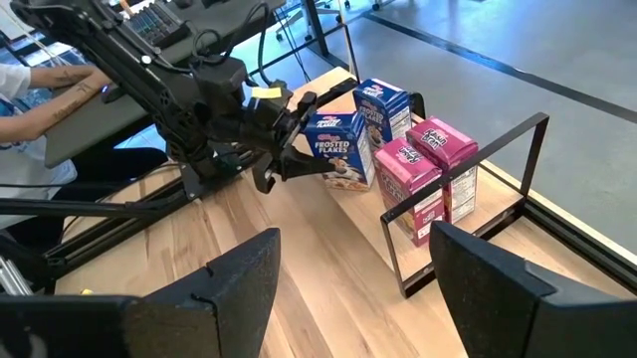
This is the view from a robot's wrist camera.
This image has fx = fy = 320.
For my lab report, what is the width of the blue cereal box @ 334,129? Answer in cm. It measures about 7.6 cm.
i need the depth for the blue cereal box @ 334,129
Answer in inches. Somewhere near 16.7 in.
